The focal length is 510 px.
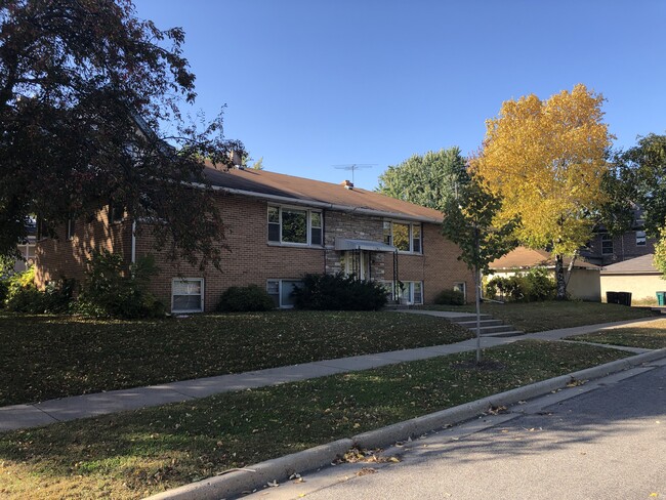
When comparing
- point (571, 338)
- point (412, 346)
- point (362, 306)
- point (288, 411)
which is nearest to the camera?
point (288, 411)

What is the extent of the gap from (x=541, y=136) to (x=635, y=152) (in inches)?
309

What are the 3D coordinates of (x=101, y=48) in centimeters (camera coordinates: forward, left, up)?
(836, 382, 333)

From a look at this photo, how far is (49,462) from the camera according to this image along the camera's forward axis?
4.50m

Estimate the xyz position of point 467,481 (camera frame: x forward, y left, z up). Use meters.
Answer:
(4.36, -1.16, -1.99)

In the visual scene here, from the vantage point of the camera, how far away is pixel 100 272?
12086mm

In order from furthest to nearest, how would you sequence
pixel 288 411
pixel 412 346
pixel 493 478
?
pixel 412 346
pixel 288 411
pixel 493 478

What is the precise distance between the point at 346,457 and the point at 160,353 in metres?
5.22

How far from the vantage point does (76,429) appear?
5434mm

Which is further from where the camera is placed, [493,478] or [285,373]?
[285,373]

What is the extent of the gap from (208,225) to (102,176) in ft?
6.10

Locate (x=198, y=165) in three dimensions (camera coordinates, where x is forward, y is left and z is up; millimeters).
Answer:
(9180, 2444, 1533)

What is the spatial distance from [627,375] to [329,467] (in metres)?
7.09

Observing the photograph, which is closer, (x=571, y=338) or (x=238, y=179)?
(x=571, y=338)

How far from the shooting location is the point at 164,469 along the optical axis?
434cm

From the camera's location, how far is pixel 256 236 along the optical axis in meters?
16.2

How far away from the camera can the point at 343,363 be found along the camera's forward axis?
377 inches

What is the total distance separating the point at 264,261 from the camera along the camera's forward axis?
16.4 meters

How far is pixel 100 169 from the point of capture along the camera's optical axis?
7320 millimetres

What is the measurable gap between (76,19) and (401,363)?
26.5 ft

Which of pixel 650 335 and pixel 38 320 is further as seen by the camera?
pixel 650 335

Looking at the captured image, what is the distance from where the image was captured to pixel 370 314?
589 inches

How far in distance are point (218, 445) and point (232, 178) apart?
41.9 feet
